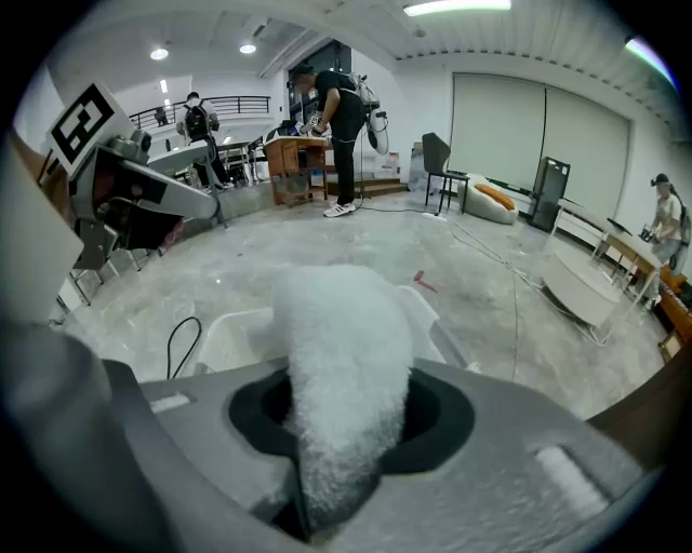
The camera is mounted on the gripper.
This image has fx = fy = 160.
Depth of the spot at x=364, y=203 from the viewer? I need it in feet. Reply in plain English. The distance between the lens and the spot at x=364, y=203 is 6.2 ft.
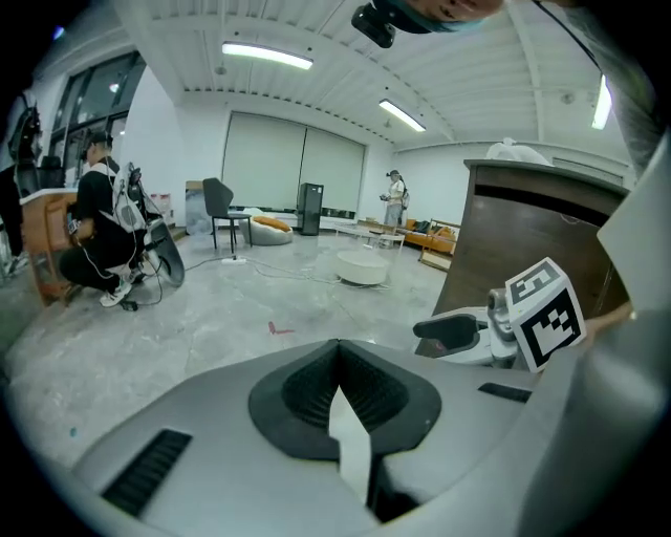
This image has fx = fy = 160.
Depth of the spot at x=261, y=201 from the viewer? I need it in feet. Reply in plain English. The distance between the lens and the spot at x=261, y=201 is 11.1 ft.
